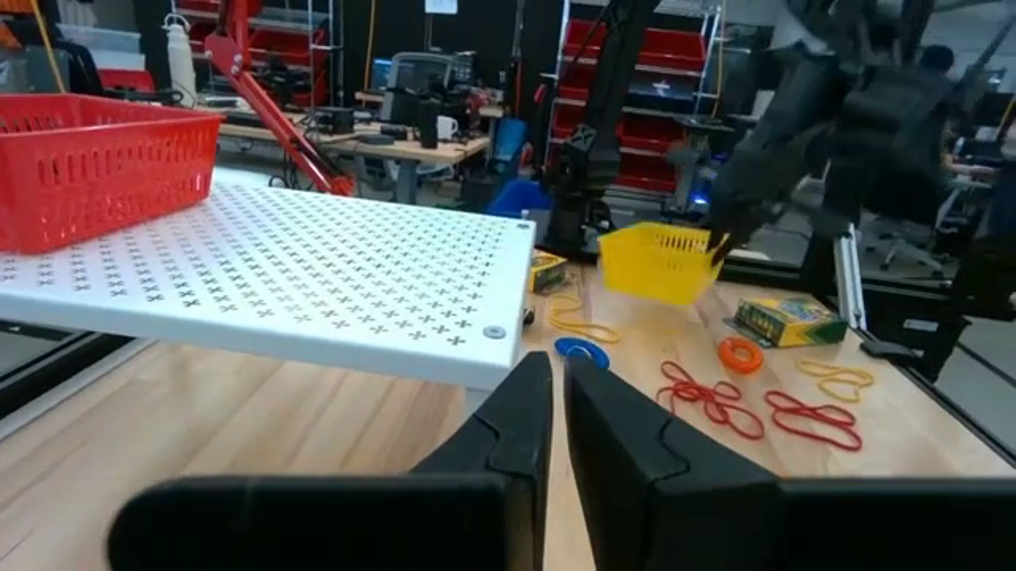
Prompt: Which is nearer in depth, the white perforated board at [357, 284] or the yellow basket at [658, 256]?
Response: The white perforated board.

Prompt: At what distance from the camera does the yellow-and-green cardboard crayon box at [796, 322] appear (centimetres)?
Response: Estimated at 56.3 cm.

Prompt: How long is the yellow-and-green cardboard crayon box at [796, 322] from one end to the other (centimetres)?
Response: About 11.6 cm.

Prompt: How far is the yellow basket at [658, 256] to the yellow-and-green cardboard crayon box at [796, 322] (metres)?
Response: It comes to 0.170 m.

